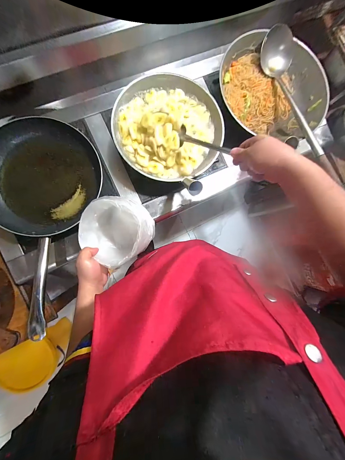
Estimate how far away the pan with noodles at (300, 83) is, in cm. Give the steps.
Endpoints: (268, 29), (268, 133)
Physical size ≈ 31.8 cm
Size in pixels = 133 − 29 = 104 px
Focal length ≈ 190 px
Depth = focal length × physical size / size in pixels = 190 × 31.8 / 104 = 58.1 cm
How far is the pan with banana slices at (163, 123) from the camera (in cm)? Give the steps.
Endpoints: (114, 103), (219, 153)
Physical size ≈ 31.2 cm
Size in pixels = √((219 − 114)² + (153 − 103)²) = 116 px
Depth = focal length × physical size / size in pixels = 190 × 31.2 / 116 = 51.1 cm
